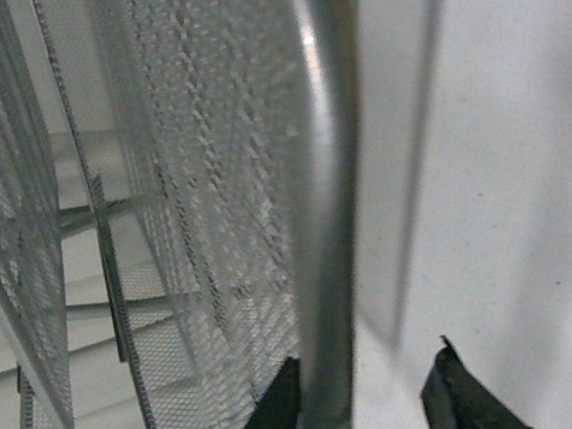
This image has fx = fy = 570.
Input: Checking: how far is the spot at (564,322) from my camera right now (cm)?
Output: 16.8 cm
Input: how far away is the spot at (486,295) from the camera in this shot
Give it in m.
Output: 0.202 m
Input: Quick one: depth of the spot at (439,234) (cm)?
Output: 22.3 cm
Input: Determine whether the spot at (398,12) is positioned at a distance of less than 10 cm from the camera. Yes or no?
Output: no
